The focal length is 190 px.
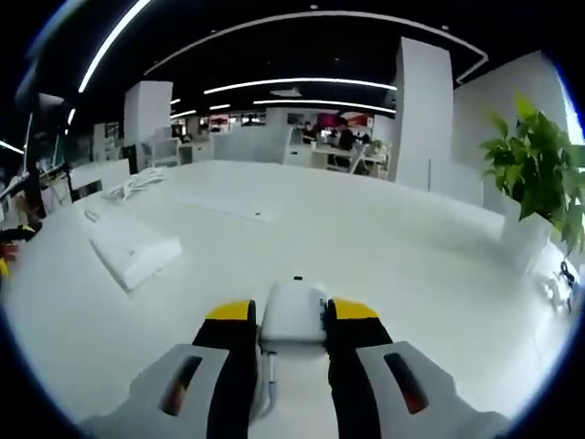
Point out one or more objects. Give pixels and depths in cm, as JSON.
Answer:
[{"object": "white square pillar", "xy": [424, 114], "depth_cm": 180.8}, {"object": "small white boxy charger", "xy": [294, 313], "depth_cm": 9.3}]

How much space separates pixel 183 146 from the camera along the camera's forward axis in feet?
9.006

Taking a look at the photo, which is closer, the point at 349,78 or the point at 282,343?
the point at 282,343

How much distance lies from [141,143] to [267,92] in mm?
3327

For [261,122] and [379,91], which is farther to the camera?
[261,122]

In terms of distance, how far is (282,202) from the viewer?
0.418m

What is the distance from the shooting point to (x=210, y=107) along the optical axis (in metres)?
4.387

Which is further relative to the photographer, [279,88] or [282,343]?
[279,88]

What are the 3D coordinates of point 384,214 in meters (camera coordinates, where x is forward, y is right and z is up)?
(0.399, 0.207, 0.010)

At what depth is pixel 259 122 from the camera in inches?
179.99

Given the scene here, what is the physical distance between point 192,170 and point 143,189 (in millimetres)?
297

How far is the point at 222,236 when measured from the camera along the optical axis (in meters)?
0.271

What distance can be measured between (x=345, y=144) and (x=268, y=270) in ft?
10.581

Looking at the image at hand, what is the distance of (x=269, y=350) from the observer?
0.080 m

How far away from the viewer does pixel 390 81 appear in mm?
2779

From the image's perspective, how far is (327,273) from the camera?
215 millimetres

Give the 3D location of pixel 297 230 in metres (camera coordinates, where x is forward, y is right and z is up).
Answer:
(0.305, 0.009, -0.019)

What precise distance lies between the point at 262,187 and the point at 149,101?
4981mm
